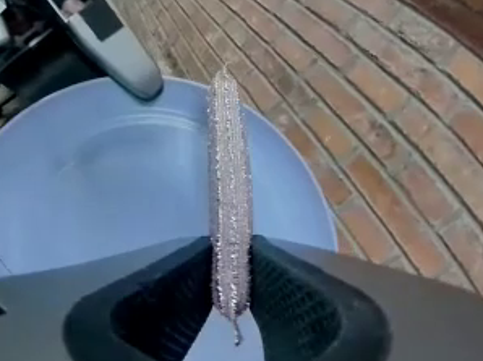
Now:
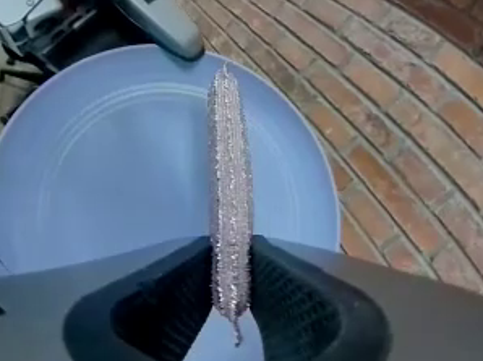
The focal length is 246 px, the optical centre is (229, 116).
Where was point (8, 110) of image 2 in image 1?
out of view
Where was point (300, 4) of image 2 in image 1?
[303, 0]
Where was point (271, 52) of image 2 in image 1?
[269, 51]
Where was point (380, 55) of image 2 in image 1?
[387, 59]
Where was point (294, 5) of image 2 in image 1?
[296, 1]
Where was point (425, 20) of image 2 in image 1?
[438, 22]
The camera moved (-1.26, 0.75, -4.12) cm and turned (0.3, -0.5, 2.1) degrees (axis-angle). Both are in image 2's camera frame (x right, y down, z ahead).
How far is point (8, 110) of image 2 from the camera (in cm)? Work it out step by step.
Same point in image 1: out of view, so can't triangulate
Depth ≈ 113.9 cm
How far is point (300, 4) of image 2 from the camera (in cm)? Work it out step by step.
Same point in image 1: (303, 0)
Lens distortion: too large to triangulate
Depth ≈ 54.6 cm
